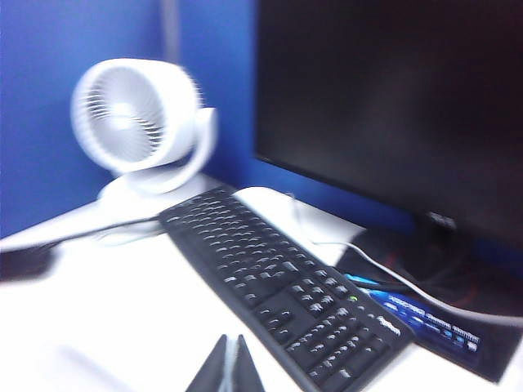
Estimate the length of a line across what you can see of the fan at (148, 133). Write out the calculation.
Physical span ≈ 26.1 cm
Edges: (121, 58), (170, 190)
Span in the image = sqrt((170 - 121)^2 + (190 - 58)^2) = 141 px
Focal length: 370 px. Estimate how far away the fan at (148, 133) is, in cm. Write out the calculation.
Depth = focal length * physical span / span in the image = 370 * 26.1 / 141 = 68.5 cm
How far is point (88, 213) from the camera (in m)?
0.805
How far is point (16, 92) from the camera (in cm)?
66.4
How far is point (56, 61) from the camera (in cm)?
70.0
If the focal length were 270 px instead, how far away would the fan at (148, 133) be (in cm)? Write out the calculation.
Depth = focal length * physical span / span in the image = 270 * 26.1 / 141 = 50.0 cm
